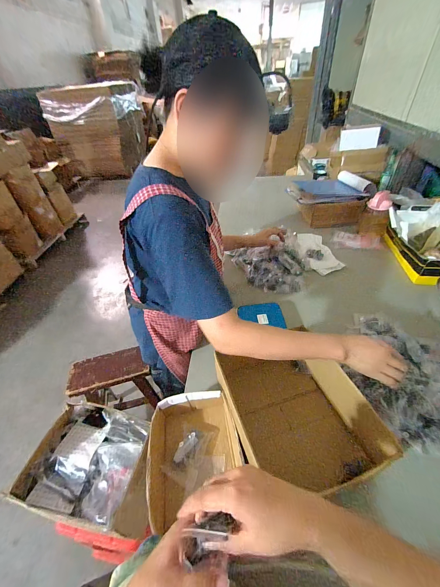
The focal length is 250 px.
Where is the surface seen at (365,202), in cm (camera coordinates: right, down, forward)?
(68.1, -42.7, 114.8)

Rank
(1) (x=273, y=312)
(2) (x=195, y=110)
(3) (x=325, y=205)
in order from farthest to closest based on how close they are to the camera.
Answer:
1. (3) (x=325, y=205)
2. (1) (x=273, y=312)
3. (2) (x=195, y=110)

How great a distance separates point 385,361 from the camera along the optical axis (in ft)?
1.62

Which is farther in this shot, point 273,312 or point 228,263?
point 228,263

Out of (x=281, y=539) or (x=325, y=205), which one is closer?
(x=281, y=539)

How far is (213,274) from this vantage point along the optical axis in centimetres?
65.1

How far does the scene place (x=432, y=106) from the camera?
110.6 centimetres

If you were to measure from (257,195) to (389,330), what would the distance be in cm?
123.3

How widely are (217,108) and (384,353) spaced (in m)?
0.59

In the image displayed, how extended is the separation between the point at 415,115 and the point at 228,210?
42.35 inches

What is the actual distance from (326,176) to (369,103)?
0.51 metres

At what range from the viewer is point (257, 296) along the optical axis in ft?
3.08

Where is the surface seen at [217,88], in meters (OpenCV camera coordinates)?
(-0.005, -0.375, 0.448)

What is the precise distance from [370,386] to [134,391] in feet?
4.56

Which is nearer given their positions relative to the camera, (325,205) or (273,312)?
(273,312)

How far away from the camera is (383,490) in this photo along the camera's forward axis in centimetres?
46.9

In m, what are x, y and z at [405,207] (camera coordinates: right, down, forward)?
(0.838, -0.387, 1.109)

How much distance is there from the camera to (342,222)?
1.19m

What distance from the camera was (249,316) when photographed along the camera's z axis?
0.81 m

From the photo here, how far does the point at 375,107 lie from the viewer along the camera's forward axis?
1.57 meters

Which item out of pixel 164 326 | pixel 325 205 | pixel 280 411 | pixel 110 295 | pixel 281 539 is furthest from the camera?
pixel 110 295

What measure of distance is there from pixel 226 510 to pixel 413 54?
81.68 inches

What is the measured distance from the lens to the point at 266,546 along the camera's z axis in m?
0.24
